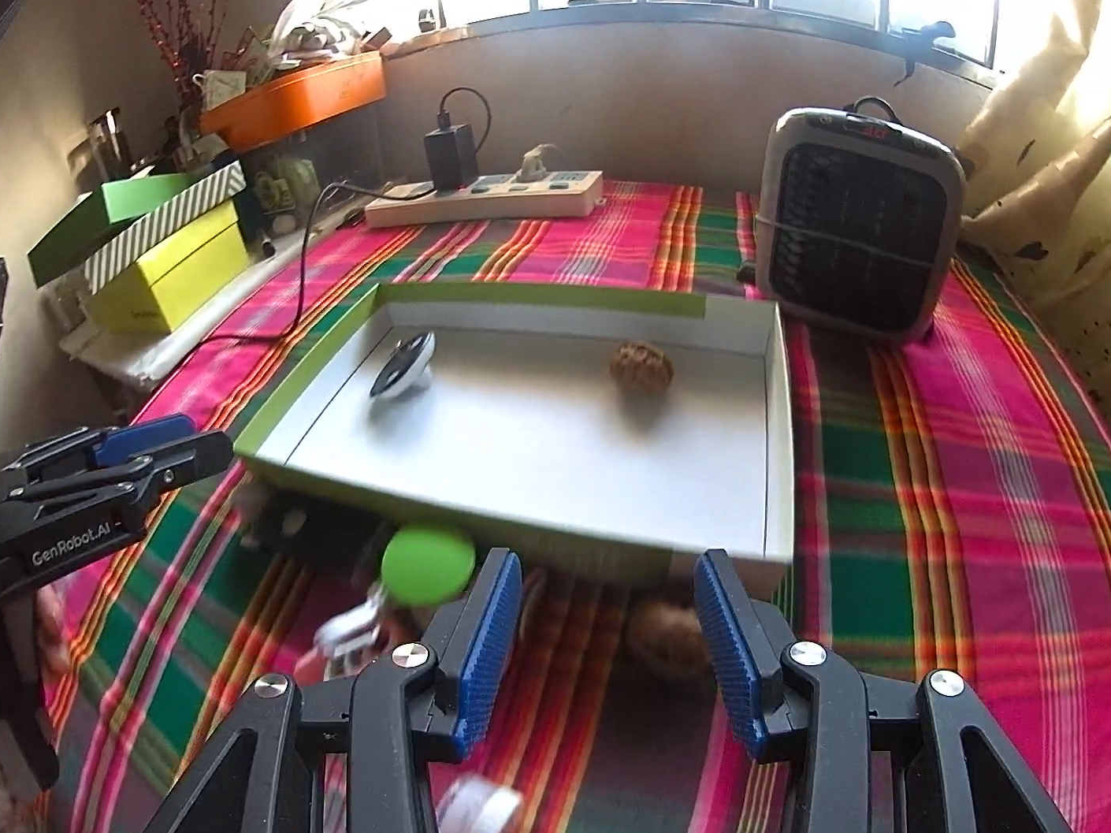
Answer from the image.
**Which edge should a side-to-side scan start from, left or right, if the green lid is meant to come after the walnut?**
right

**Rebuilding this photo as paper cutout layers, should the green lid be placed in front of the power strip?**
yes

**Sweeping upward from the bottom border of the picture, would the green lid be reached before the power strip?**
yes

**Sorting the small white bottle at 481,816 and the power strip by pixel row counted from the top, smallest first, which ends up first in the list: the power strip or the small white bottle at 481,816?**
the power strip

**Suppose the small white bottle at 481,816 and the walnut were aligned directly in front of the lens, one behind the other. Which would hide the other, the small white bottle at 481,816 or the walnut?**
the small white bottle

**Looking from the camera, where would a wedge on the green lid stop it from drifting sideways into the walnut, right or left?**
right

